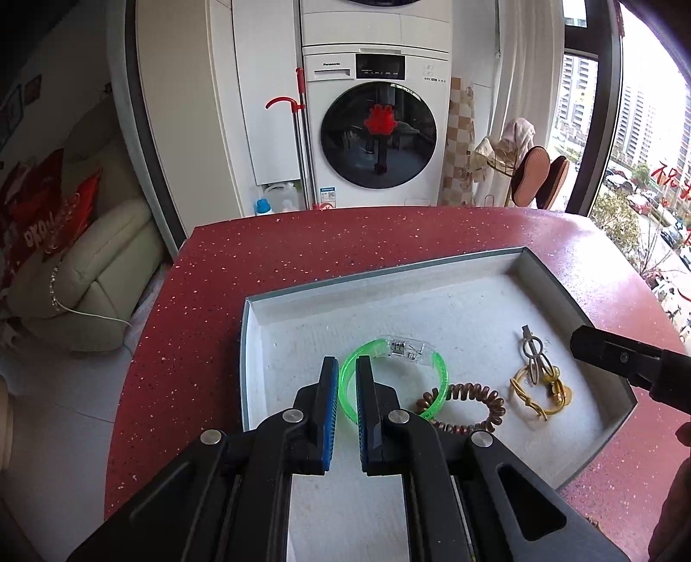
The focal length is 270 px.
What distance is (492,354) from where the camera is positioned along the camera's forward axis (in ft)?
0.647

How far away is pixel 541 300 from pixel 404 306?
157mm

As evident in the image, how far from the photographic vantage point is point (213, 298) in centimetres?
26.1

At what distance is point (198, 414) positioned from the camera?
0.174m

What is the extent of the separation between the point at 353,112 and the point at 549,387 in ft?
3.574

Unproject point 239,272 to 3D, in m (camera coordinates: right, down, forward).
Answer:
(-0.124, -0.027, 0.287)

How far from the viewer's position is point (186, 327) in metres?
0.235

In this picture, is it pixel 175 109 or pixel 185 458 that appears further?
pixel 175 109

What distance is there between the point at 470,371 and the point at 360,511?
5.18 inches

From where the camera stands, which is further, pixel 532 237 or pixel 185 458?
pixel 532 237

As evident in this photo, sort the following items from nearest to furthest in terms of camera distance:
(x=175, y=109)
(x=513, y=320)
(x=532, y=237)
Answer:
1. (x=513, y=320)
2. (x=532, y=237)
3. (x=175, y=109)

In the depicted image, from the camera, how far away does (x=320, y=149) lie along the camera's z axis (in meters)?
0.997

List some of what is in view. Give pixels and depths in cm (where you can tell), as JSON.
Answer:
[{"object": "cream sofa", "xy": [86, 277]}, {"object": "brown coil hair tie", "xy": [483, 400]}, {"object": "shallow grey tray", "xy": [252, 346], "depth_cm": 19.5}, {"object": "green bangle", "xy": [440, 367]}, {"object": "yellow cord bracelet", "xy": [535, 396]}, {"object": "silver hair clip", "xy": [533, 346], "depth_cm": 18.8}]

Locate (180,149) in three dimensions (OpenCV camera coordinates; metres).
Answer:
(-0.551, -0.479, 0.650)

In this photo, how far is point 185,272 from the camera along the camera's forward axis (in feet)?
0.959

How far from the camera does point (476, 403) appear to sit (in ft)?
0.557

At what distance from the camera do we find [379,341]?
191mm

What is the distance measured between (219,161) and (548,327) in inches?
36.52
